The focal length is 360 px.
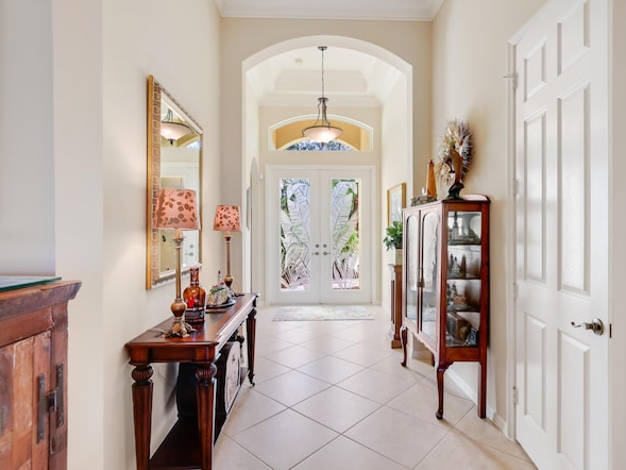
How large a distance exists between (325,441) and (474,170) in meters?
2.30

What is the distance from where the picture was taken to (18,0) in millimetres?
1349

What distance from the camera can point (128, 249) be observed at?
1.80 metres

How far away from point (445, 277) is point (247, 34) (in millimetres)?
3086

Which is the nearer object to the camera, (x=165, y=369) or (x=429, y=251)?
(x=165, y=369)

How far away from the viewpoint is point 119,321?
1724 mm

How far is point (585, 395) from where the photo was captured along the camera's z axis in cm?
164

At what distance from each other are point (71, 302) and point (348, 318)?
175 inches

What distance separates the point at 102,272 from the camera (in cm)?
157

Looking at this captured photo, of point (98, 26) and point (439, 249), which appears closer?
point (98, 26)

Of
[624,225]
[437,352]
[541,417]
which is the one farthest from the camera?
[437,352]

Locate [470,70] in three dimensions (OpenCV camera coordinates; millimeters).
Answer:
(1291, -1346, 2902)

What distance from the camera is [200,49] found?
2.98 metres

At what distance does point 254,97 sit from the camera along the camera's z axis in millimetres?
5829

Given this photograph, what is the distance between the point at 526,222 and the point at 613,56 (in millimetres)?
993

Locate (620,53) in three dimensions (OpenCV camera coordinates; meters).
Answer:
(1.26, -0.74, 1.44)

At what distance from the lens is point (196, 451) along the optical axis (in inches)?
83.4

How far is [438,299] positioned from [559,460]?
111 cm

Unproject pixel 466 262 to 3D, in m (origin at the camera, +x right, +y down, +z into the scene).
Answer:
(1.21, 0.21, 2.79)

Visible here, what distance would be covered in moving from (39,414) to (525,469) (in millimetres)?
2402

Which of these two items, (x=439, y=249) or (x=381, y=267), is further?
(x=381, y=267)

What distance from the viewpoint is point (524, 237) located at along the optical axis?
87.2 inches

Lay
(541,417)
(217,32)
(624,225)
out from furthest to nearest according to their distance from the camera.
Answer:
(217,32) → (541,417) → (624,225)
